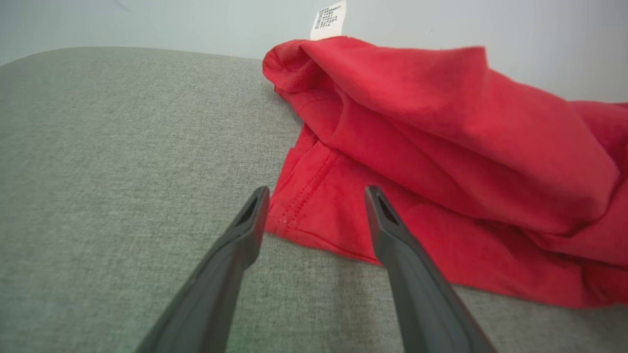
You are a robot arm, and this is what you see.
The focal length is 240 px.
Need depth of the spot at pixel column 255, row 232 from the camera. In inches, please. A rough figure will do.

The distance between the lens and the spot at pixel column 255, row 232 is 3 in.

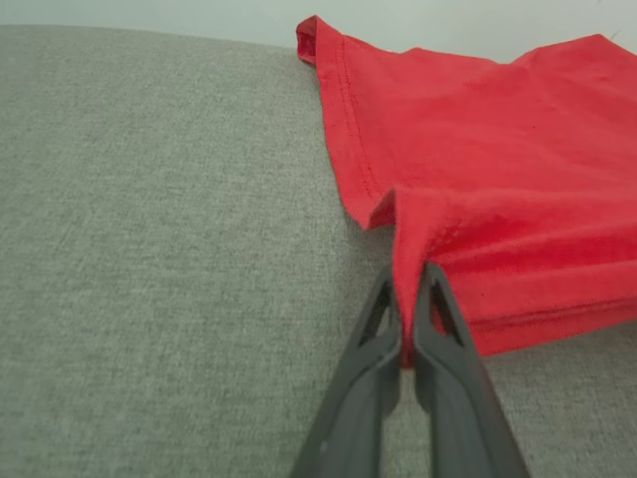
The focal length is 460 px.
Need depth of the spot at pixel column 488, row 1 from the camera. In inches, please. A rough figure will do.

The distance between the lens and the spot at pixel column 488, row 1 is 18 in.

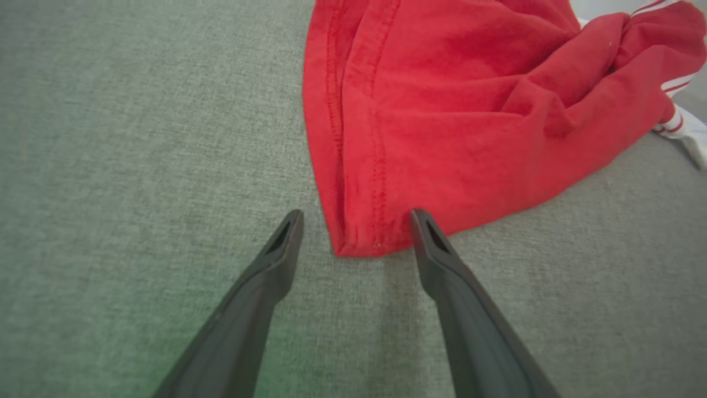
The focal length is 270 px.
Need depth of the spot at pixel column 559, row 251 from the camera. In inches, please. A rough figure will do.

The distance between the lens and the spot at pixel column 559, row 251 is 5 in.

